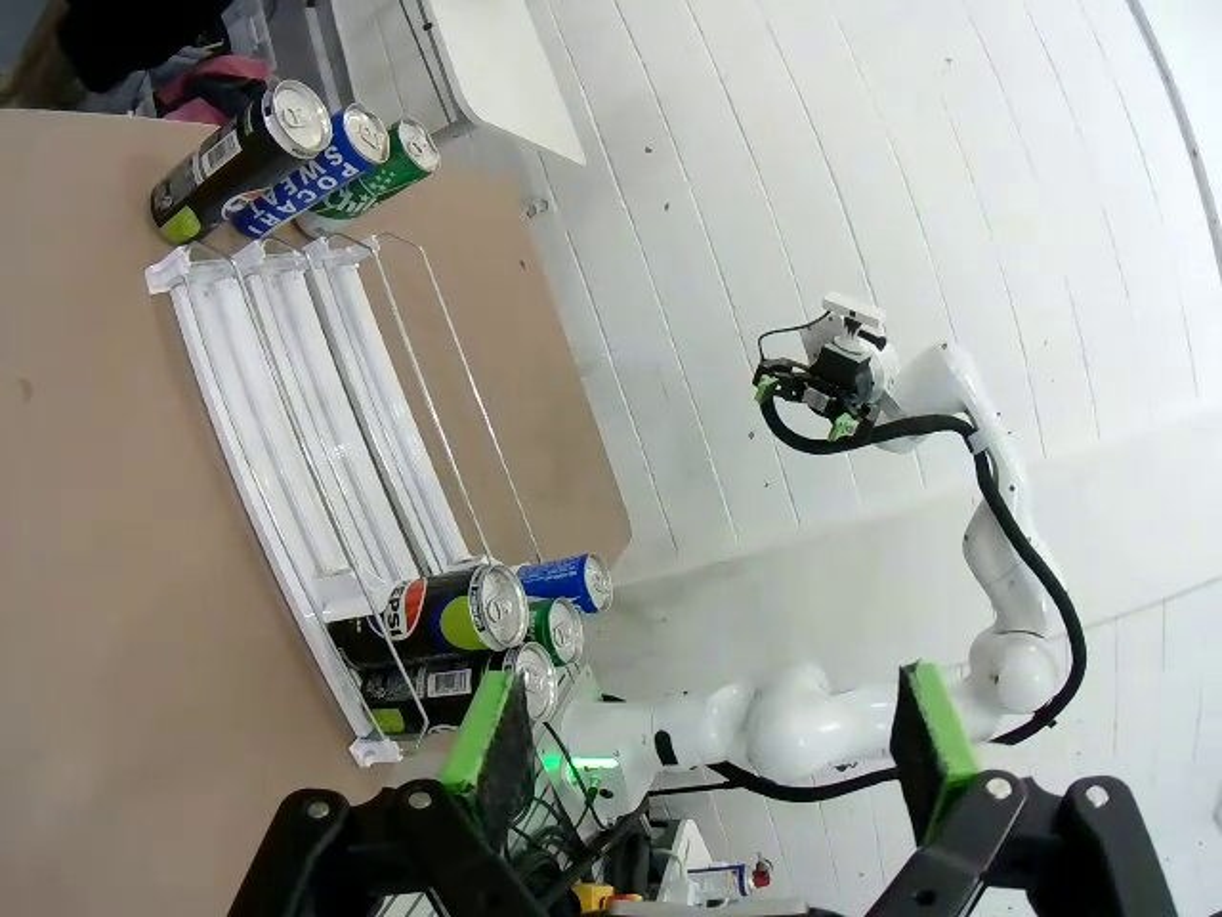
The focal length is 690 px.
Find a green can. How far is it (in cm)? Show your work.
Position in the image: (558, 631)
Edge pixels: (555, 600), (555, 661)
Size in pixels = 661 - 600 = 61 px
Real size ~ 4.5 cm
Distance from the camera = focal length * real size / size in pixels = 690 * 4.5 / 61 = 50.9 cm
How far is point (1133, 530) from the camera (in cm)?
161.6
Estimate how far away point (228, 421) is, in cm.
41.3
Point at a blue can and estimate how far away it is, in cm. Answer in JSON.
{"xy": [358, 148], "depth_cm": 41.7}
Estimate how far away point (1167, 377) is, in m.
1.494
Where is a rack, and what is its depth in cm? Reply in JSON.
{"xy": [333, 472], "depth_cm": 50.1}
